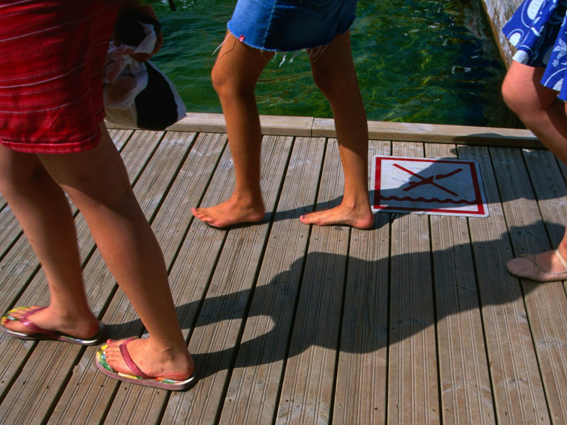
(1) what length is the no-diving sign sticker
Solution: 0.36 m.
